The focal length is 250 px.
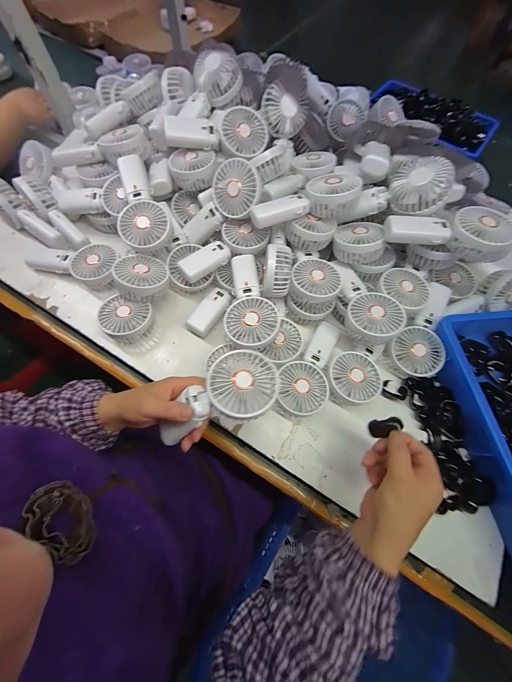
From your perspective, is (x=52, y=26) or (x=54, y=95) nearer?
(x=54, y=95)

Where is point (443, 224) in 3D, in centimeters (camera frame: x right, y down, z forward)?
(29.1, -18.1, 38.8)

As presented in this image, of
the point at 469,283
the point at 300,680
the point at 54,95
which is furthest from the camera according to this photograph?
the point at 54,95

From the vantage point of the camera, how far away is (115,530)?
10.81 inches

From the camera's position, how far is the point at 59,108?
61.4 centimetres

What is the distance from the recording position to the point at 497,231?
368 mm

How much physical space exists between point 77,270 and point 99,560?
1.452ft

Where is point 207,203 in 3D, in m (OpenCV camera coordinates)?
(-0.090, -0.253, 0.466)

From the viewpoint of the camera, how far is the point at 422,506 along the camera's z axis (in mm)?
259

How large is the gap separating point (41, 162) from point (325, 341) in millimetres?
715

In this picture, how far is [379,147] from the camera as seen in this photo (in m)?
0.449

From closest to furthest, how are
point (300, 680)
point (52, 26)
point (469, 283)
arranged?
point (300, 680) → point (469, 283) → point (52, 26)

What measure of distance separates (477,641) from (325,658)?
1348 mm

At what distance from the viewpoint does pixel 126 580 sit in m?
0.248

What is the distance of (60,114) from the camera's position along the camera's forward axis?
633mm

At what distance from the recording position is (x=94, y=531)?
0.254 meters

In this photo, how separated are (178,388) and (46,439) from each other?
0.142m

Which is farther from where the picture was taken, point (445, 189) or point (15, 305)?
point (15, 305)

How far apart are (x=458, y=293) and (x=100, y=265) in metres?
0.690

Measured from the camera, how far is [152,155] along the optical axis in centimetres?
51.9

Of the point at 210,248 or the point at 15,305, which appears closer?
the point at 210,248

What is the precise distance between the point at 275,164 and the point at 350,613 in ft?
2.056

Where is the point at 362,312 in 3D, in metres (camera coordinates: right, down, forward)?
(0.172, -0.047, 0.403)
